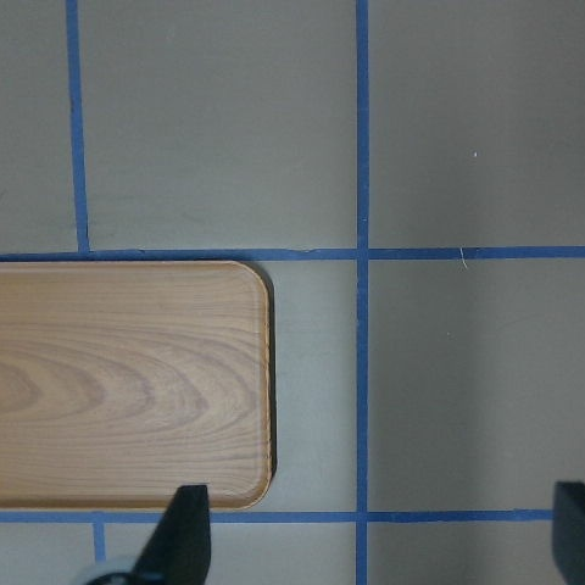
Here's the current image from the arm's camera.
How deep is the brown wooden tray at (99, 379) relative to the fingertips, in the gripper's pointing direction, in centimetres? 33.6 centimetres
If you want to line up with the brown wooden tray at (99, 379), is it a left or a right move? left
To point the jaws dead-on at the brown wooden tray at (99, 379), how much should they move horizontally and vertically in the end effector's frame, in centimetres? 22.3 centimetres left, then 5.7 centimetres down
